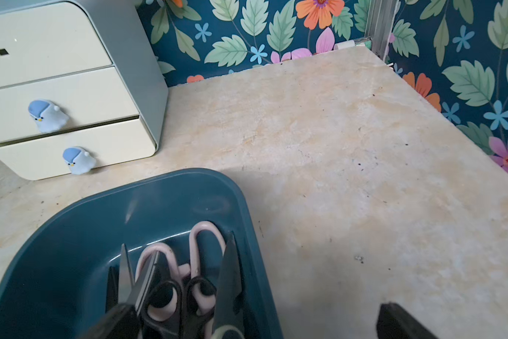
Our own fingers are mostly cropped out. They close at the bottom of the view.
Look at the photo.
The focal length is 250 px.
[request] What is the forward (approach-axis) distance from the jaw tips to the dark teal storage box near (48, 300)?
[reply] ~5.9 centimetres
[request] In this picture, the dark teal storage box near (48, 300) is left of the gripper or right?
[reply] Left
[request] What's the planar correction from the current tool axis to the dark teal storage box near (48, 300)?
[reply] Left by 14.6 centimetres / down by 6.6 centimetres
